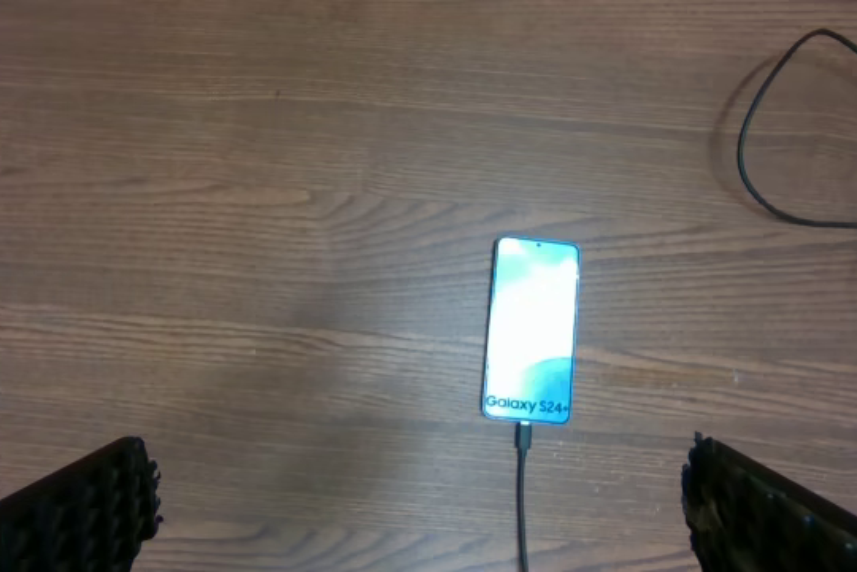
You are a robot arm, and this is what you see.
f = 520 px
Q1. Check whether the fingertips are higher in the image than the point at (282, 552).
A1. Yes.

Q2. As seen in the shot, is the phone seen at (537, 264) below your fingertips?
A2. No.

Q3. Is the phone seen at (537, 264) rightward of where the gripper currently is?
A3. yes

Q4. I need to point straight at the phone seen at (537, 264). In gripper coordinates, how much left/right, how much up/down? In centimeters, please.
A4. 11.2 centimeters to the right, 11.0 centimeters down.

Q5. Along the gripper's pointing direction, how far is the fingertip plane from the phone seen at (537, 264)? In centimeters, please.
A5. Roughly 34.6 centimeters.

